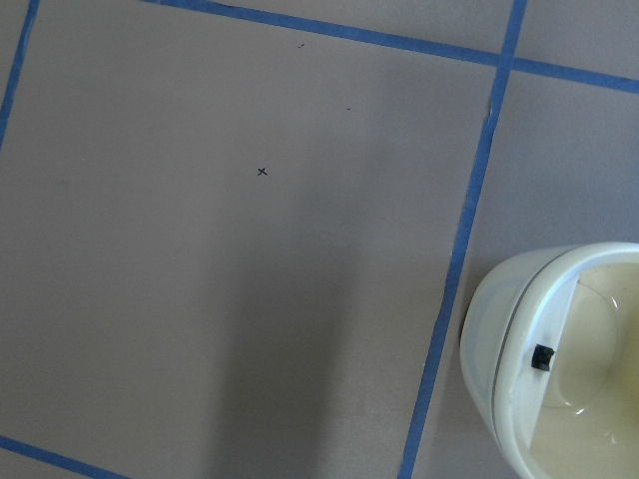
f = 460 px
Compute the depth of point column 274, row 329 in camera coordinates. Give it in cm. Digits only.
36.9
Guess how far point column 253, row 242 is from the lens. Give it in cm. Digits only.
37.3
Camera distance of point column 221, row 65 (cm)? Digits only.
38.0
How much distance separates the camera from point column 244, row 399 (cm)? Digits only.
37.0
